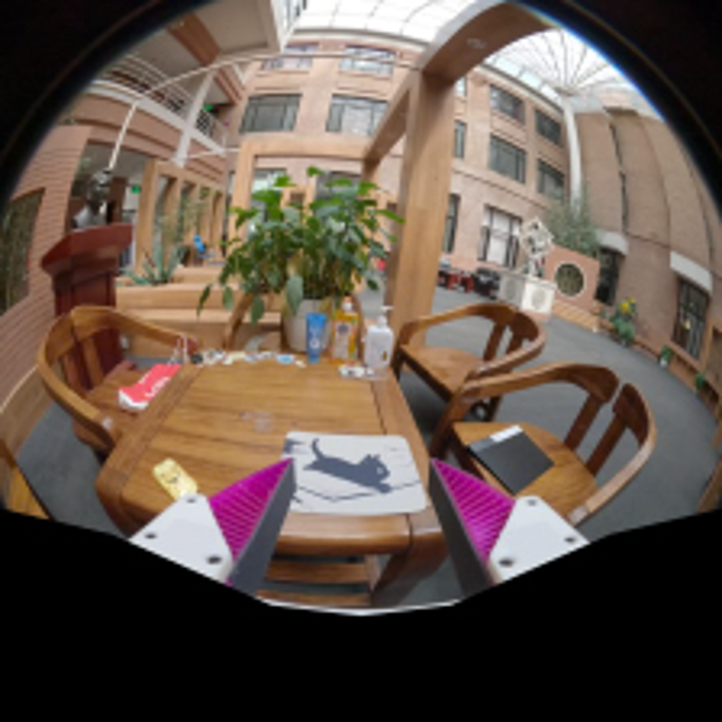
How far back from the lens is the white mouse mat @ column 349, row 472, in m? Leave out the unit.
0.497

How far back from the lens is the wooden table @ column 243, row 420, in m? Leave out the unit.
0.589

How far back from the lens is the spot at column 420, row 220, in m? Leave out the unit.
1.727

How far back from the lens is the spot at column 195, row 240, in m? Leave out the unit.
5.211

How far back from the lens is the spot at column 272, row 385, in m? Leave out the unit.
0.749

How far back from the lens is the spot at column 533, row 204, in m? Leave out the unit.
6.543

